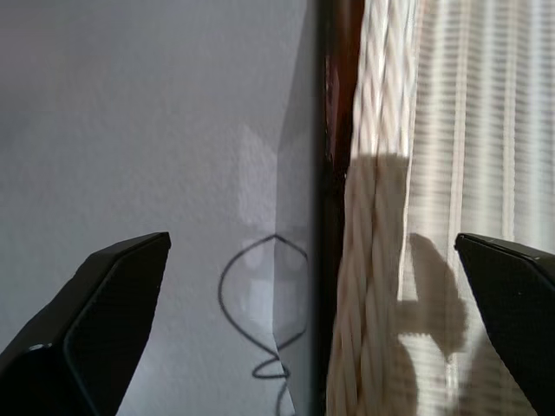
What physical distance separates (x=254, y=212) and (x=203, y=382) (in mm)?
261

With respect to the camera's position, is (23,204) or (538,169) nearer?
(538,169)

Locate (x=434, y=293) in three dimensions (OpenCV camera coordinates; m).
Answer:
(0.065, 0.034, 0.138)

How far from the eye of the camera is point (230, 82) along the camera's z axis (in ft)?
1.821

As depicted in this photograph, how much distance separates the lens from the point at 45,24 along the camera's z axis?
2.074 ft

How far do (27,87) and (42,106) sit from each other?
5.4 centimetres

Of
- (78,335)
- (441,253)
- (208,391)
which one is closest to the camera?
(78,335)

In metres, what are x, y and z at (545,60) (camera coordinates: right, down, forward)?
(0.125, -0.070, 0.156)

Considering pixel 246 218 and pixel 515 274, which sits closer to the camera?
pixel 515 274

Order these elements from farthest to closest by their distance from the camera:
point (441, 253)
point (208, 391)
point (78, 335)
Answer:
point (208, 391) → point (441, 253) → point (78, 335)

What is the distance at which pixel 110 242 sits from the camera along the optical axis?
542 millimetres

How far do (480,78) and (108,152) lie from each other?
560 millimetres

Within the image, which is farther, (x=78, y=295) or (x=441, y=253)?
(x=441, y=253)

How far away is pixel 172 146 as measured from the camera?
0.553 metres

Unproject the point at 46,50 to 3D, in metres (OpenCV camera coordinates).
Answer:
(-0.425, -0.298, 0.623)

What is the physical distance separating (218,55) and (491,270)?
569 mm

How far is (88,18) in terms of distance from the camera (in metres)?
0.618

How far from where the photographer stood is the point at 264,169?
529mm

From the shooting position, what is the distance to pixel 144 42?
0.591 m

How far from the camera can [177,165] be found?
549 millimetres

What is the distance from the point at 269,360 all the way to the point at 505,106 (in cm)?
44.1

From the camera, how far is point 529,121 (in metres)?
0.153
